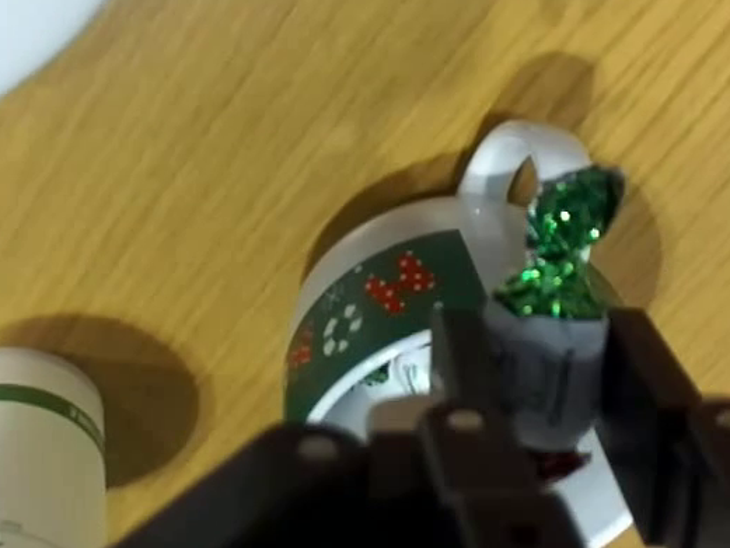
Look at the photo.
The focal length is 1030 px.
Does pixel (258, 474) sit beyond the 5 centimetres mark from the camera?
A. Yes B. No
A. Yes

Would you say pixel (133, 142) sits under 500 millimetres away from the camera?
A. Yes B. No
A. Yes

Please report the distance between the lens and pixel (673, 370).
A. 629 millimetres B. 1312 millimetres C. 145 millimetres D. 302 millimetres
C. 145 millimetres

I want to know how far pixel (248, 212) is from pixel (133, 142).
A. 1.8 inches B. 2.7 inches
A. 1.8 inches

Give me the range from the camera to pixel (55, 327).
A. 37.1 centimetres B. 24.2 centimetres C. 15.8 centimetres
A. 37.1 centimetres

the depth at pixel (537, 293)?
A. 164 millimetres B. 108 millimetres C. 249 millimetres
A. 164 millimetres

